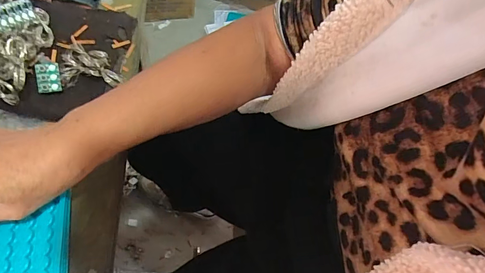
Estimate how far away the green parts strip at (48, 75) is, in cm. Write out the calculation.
Opposite edges: (48, 61), (48, 94)
Actual span ≈ 3.4 cm
Span in pixels = 94 − 61 = 33 px
Focal length ≈ 350 px
Distance = focal length × actual span / span in pixels = 350 × 3.4 / 33 = 36.1 cm
